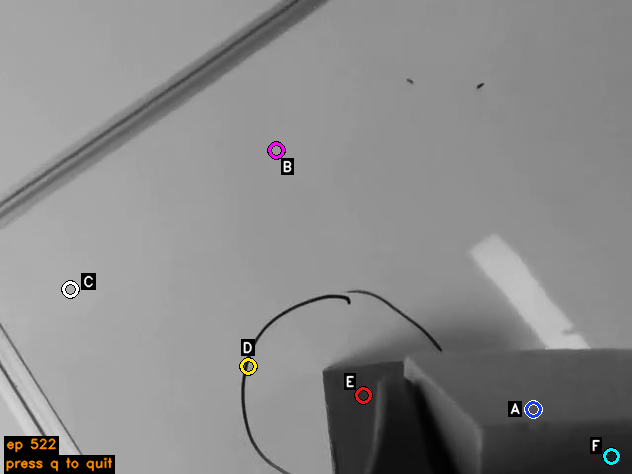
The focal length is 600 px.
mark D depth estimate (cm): 31.5
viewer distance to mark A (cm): 9.0
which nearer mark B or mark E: mark E
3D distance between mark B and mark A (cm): 27.2
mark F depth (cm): 8.4
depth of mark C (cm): 33.0
